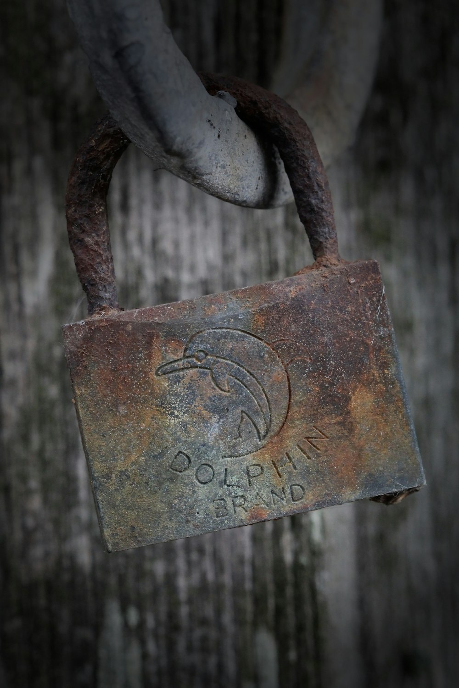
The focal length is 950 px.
1. How broad is the rusty padlock at column 234, row 371? Roughly is fine. Use a full sentence.
In reality, the rusty padlock at column 234, row 371 is 0.05 m wide.
2. Please report the distance between the lens and the rusty padlock at column 234, row 371. Roughly is fine. Use a full sentence.
The camera sees the rusty padlock at column 234, row 371 at a depth of 0.15 m.
